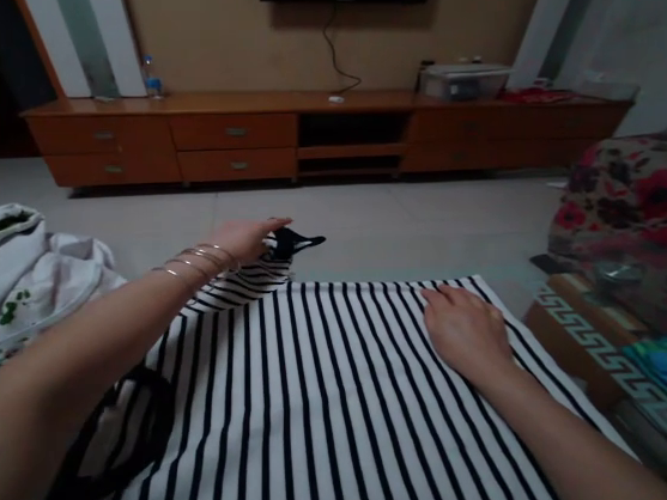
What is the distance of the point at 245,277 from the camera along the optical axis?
0.50m

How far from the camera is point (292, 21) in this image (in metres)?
1.54

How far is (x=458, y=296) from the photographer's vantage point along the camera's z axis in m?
0.46

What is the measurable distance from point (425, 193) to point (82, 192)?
170.8 centimetres

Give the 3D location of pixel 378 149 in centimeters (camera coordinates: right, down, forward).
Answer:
(19.5, -59.6, 164.1)

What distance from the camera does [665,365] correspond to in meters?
0.41

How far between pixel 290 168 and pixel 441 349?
1.43 m

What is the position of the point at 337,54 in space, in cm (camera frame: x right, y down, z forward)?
(2.0, -124.5, 168.7)

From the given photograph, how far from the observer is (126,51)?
1398mm

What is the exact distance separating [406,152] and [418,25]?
0.80 m

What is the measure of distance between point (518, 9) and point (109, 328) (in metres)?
2.41

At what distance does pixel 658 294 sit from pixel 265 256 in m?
0.89

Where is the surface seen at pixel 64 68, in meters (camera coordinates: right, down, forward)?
(-1.147, -1.030, 1.414)

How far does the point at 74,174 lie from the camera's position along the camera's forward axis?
153.1 centimetres

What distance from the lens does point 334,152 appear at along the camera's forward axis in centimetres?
160.6

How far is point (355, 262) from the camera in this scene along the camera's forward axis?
186.0cm

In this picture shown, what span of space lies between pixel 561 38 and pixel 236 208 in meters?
1.90

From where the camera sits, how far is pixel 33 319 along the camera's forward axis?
1.192 feet
